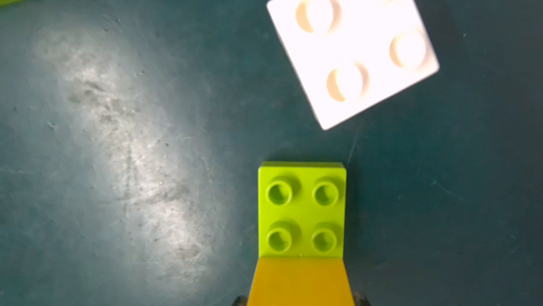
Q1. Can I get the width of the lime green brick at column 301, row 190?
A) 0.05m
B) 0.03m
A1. B

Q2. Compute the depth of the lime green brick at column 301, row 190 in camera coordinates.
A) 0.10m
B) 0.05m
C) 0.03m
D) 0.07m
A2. A

